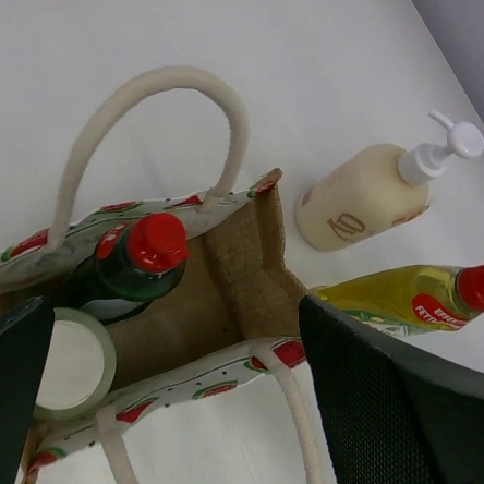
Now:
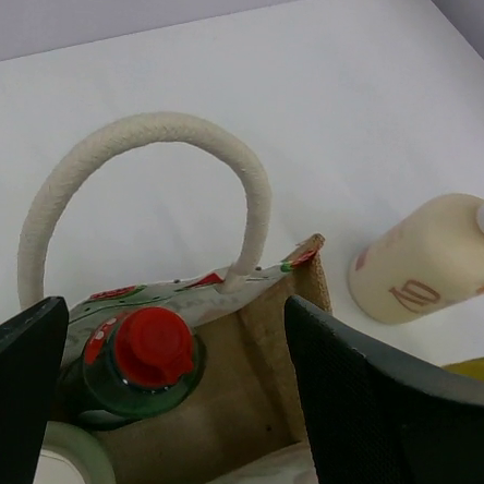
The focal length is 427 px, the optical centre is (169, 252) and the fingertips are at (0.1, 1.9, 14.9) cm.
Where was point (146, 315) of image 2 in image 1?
[155, 218]
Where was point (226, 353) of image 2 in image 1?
[191, 270]
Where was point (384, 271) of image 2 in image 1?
[324, 206]
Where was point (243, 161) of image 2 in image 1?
[234, 106]
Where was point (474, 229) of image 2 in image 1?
[395, 173]
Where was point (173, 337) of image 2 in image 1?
[176, 235]
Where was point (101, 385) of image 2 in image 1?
[113, 275]
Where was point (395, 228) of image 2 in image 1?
[336, 170]
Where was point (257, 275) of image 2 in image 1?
[229, 199]
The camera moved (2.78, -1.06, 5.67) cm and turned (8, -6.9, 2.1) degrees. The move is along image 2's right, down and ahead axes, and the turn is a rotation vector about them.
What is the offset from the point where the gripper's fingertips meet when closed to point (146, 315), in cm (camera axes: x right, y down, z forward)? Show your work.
Match in image 1: (155, 218)
Lens distortion: small
With the camera's turn undone = (155, 218) rotated by (-8, 6.9, -2.1) degrees = (206, 277)
Shift in x = 206 − 146 = 60 px
Pixels from centre = 206 − 169 = 37 px
Depth = (focal length × move right − pixels from centre × move ahead) / shift = (427 × 2.78 − 37 × 5.67) / 60 = (1187.06 − 209.79) / 60 = 977.27 / 60 = 16.3 cm
Right of the camera = (x − centre x) × depth / focal length = (146 − 169) × 16.3 / 427 = -0.9 cm
Down from the camera = (y − centre y) × depth / focal length = (315 − 252) × 16.3 / 427 = 2.4 cm
From the fingertips = (right, down, depth) − fingertips = (-0.9, 2.4, 16.3) − (0.1, 1.9, 14.9) = (-1.0, 0.5, 1.4) cm
Would closing now pinch that exact spot? maybe
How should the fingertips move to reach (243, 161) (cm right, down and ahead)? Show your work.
Match in image 1: (234, 106)
Lens distortion: small
With the camera's turn undone = (234, 106) rotated by (-8, 6.9, -2.1) degrees = (280, 164)
Shift in x = 280 − 243 = 37 px
Pixels from centre = 280 − 169 = 111 px
Depth = (focal length × move right − pixels from centre × move ahead) / shift = (427 × 2.78 − 111 × 5.67) / 37 = (1187.06 − 629.37) / 37 = 557.69 / 37 = 15.1 cm
Right of the camera = (x − centre x) × depth / focal length = (243 − 169) × 15.1 / 427 = 2.6 cm
Down from the camera = (y − centre y) × depth / focal length = (161 − 252) × 15.1 / 427 = -3.2 cm
From the fingertips = (right, down, depth) − fingertips = (2.6, -3.2, 15.1) − (0.1, 1.9, 14.9) = (2.5, -5.1, 0.2) cm
Would closing now pinch that exact spot? no
